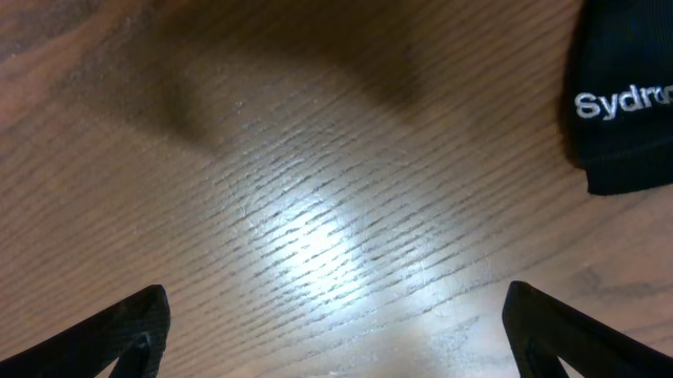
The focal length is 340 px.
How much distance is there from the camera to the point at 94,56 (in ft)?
0.386

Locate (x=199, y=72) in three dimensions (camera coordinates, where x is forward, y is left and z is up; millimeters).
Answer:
(120, 47, 41)

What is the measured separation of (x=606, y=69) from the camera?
11.7 cm

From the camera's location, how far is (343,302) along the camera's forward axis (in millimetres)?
162

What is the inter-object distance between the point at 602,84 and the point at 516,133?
0.031m

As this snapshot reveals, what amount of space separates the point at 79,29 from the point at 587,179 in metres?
0.198

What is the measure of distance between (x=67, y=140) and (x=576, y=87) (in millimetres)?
189

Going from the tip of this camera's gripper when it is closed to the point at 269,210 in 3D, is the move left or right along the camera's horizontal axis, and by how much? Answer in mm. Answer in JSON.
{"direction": "left", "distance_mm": 26}

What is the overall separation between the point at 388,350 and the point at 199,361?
0.098m

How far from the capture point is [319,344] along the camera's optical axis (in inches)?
6.77

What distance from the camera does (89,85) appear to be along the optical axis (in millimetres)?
121

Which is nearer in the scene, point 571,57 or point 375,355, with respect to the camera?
point 571,57

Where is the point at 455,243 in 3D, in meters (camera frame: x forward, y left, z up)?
(0.150, -0.054, -0.024)

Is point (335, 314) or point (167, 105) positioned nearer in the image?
point (167, 105)

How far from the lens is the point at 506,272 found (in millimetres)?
157

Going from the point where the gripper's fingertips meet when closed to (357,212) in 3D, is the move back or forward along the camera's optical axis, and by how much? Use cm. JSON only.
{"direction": "forward", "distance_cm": 4.8}

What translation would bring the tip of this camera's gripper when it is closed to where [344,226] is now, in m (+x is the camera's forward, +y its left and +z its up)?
(0.051, -0.005, 0.018)

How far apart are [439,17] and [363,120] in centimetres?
4.3

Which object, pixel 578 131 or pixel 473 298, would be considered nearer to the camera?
pixel 578 131

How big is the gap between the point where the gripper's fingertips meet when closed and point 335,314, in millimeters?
74

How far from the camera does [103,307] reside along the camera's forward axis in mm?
160

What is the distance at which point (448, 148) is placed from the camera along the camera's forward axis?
13.3 cm

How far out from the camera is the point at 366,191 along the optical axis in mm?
139

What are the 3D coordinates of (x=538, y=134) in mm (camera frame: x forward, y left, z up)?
(131, -80, 20)

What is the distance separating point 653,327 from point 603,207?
0.083 meters
